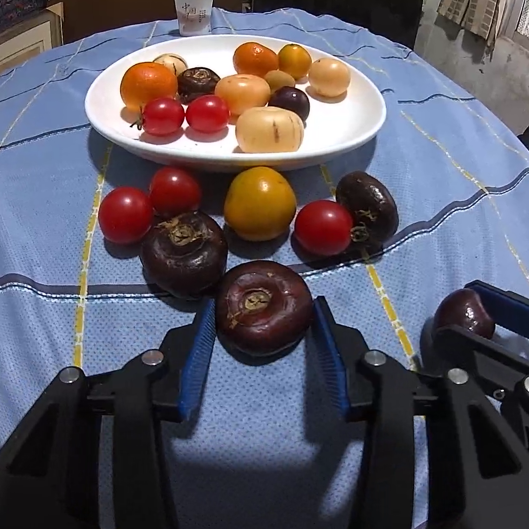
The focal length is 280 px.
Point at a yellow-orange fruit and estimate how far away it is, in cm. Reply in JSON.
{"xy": [260, 203], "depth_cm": 13.4}
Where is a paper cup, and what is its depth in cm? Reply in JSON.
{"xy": [194, 12], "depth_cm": 35.9}
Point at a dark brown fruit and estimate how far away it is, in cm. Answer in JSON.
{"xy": [265, 307], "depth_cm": 11.3}
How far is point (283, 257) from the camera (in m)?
0.15
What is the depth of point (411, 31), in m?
1.21
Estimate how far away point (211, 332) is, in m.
0.11
